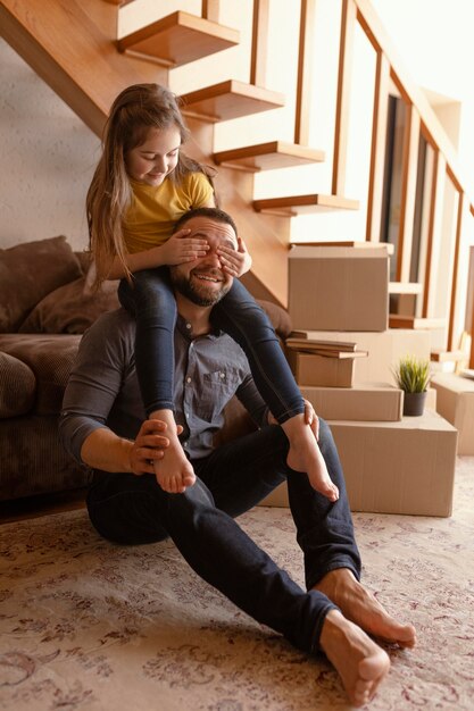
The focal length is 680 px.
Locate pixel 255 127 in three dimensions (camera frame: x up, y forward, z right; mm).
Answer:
(1258, 3754, 100)

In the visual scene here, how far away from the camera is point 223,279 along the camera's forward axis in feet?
5.21

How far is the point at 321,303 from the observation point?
7.45ft

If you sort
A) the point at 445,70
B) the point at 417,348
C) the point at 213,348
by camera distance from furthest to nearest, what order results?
the point at 445,70 > the point at 417,348 > the point at 213,348

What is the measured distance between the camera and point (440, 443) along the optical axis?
6.56ft

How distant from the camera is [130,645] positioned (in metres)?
1.23

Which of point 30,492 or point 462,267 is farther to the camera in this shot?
point 462,267

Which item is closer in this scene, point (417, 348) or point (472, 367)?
point (417, 348)

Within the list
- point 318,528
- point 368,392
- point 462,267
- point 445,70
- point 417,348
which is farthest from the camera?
point 445,70

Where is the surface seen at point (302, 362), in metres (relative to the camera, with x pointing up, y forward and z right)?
(-0.02, 2.15, 0.21)

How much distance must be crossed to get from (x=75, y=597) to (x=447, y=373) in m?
2.38

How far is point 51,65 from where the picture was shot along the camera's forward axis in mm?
2365

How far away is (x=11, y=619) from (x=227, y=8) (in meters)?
3.18

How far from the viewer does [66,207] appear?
3213 mm

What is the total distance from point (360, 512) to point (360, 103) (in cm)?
313

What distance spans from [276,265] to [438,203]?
1061 mm

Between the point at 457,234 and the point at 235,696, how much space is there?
2.92 m

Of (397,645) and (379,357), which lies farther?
(379,357)

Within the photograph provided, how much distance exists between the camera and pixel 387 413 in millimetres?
2090

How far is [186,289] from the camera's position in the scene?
1.59m

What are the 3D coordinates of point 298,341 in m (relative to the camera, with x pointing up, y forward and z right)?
(0.05, 2.18, 0.20)

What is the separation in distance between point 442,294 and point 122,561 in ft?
12.2

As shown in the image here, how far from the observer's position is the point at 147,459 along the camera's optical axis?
1.27 metres
